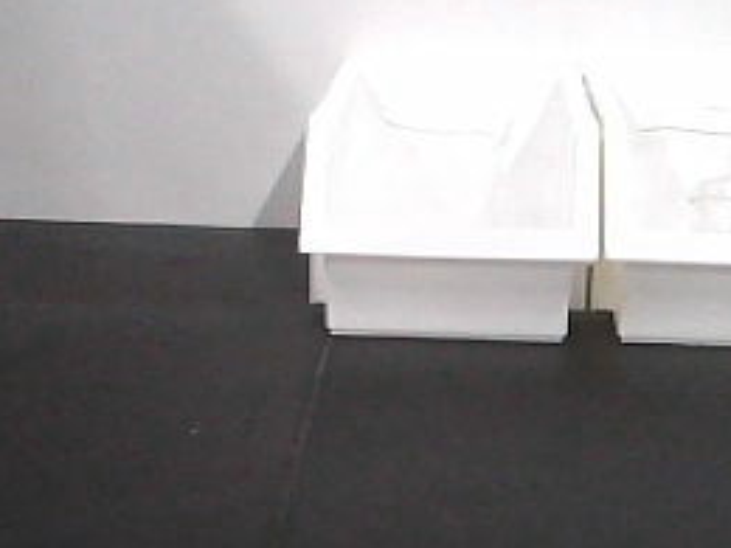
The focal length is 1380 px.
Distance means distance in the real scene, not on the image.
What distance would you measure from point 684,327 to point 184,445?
27.6 cm

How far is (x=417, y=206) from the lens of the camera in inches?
32.76

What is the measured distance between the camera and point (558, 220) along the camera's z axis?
74.4cm

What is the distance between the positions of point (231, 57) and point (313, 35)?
0.179 feet

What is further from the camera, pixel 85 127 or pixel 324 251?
pixel 85 127

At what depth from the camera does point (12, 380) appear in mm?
676

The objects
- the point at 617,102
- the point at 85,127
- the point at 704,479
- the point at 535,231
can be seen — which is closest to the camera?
the point at 704,479

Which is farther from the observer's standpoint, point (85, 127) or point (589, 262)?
point (85, 127)

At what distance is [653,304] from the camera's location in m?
0.72

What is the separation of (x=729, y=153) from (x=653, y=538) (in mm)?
299

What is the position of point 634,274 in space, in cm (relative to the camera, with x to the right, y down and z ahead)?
(13.8, 0.0, 71.3)

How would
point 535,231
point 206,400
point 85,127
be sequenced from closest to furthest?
point 206,400 → point 535,231 → point 85,127

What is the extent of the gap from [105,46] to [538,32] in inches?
10.84

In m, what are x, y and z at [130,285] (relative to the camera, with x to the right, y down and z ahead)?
(-0.136, 0.007, 0.814)

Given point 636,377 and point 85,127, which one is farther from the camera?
point 85,127

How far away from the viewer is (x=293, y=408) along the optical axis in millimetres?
648

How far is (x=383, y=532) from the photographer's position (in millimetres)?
534

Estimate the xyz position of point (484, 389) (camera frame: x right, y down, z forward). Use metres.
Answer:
(0.058, 0.056, 0.672)

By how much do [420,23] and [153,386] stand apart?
33.4 centimetres

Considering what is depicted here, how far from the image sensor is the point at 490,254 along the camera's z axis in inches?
27.58

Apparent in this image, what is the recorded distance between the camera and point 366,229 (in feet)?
2.32

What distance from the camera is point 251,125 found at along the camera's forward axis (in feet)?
3.01

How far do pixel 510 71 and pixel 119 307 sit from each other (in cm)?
29.1
